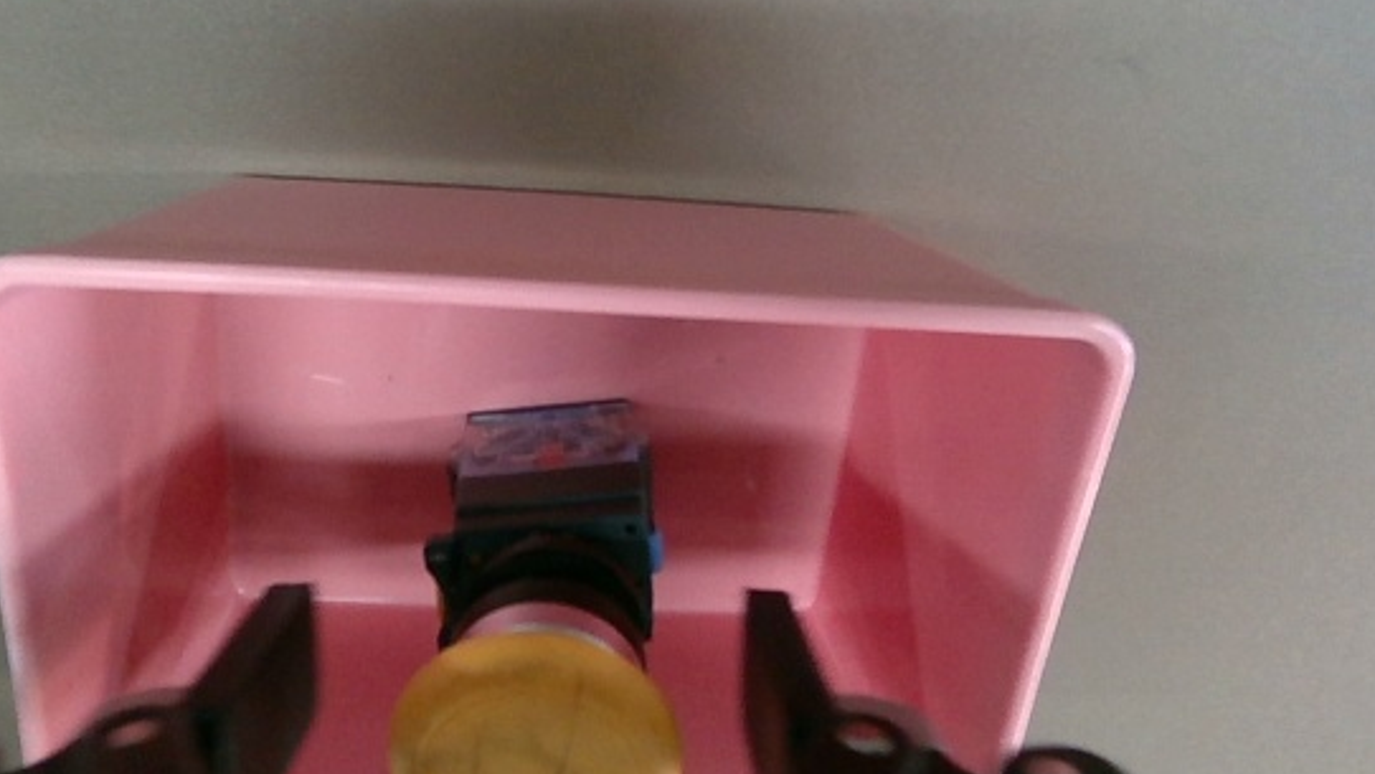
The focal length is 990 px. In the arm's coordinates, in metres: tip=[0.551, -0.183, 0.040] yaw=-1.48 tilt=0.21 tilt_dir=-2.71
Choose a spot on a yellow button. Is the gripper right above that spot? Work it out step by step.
Yellow button: at (534, 757)
Spot straight below the gripper: (535, 633)
Gap right in the picture ≈ 0.000 m
Gap up in the picture ≈ 0.011 m, after correcting for the viewing angle (in raw pixels, the point is below the landing spot)
Picture right, in the arm's axes = (cos(yaw), sin(yaw)) = (cos(-1.48), sin(-1.48)) = (0.091, -0.996)
Picture up, in the arm's axes = (-sin(yaw), cos(yaw)) = (0.996, 0.091)
Move = gap right × picture right + gap up × picture up = 0.000 × (0.091, -0.996) + 0.011 × (0.996, 0.091) = (0.011, 0.001) m
Target = tip + move = (0.551, -0.183) + (0.011, 0.001) = (0.562, -0.182) m
Length of the move = √(0.011² + 0.001²) = 0.011 m
Lined up (within 0.02 m)? 0.011 < 0.02, so yes
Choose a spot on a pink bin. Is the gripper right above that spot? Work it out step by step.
Pink bin: at (87, 422)
Spot straight below the gripper: (535, 633)
Gap right in the picture ≈ -0.061 m
Gap up in the picture ≈ 0.047 m
Picture right, in the arm's axes = (cos(yaw), sin(yaw)) = (cos(-1.48), sin(-1.48)) = (0.091, -0.996)
Picture up, in the arm's axes = (-sin(yaw), cos(yaw)) = (0.996, 0.091)
Move = gap right × picture right + gap up × picture up = -0.061 × (0.091, -0.996) + 0.047 × (0.996, 0.091) = (0.041, 0.065) m
Target = tip + move = (0.551, -0.183) + (0.041, 0.065) = (0.592, -0.118) m
Length of the move = √(0.041² + 0.065²) = 0.077 m
Lined up (within 0.02 m)? 0.077 ≥ 0.02, so no
